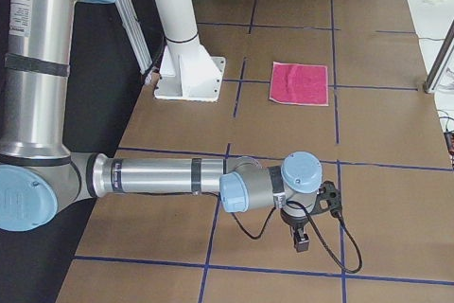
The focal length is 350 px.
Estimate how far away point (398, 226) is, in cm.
109.6
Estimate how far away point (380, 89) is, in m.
1.45
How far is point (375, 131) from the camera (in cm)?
131.8
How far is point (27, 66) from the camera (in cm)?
54.2
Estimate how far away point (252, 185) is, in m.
0.64
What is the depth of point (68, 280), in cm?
99.6
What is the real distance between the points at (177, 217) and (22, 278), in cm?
44.0
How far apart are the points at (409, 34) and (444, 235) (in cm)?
102.8
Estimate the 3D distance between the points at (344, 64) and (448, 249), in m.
0.88
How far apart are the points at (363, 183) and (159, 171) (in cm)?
71.0
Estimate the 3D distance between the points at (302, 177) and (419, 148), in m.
0.81
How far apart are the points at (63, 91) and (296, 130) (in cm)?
84.9
